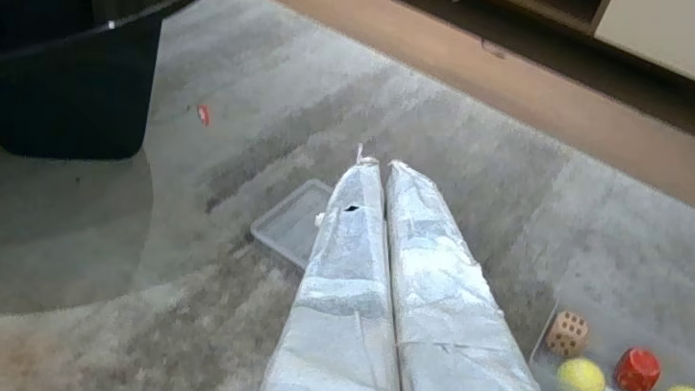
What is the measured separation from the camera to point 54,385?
763mm

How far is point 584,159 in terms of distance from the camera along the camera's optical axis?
4.519 ft

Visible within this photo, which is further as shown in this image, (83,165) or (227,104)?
(227,104)

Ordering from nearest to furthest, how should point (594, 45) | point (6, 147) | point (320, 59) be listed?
1. point (6, 147)
2. point (320, 59)
3. point (594, 45)

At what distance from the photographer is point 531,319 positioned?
1000 millimetres

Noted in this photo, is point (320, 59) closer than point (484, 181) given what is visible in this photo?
No

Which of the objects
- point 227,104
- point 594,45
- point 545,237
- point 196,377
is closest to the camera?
point 196,377

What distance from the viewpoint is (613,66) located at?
1.751 metres

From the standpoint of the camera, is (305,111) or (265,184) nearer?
(265,184)

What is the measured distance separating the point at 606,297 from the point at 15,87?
1022 mm

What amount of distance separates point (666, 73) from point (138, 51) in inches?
56.72

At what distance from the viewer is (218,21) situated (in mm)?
1548

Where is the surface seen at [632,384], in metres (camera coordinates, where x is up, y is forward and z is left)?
(-0.276, 0.909, -0.412)

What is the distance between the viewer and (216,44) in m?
1.459

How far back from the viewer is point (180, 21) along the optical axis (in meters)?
1.504

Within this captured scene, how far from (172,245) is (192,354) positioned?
0.205m

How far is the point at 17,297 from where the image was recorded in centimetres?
84.9

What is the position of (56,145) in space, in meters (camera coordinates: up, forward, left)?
(0.085, 1.051, 0.502)

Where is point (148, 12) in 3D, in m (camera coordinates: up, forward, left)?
(0.186, 0.629, 0.203)

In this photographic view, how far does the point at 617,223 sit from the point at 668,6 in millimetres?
613

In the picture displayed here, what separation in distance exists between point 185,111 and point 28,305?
1.731 feet

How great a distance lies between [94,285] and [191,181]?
0.273 meters

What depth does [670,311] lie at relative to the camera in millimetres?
1073
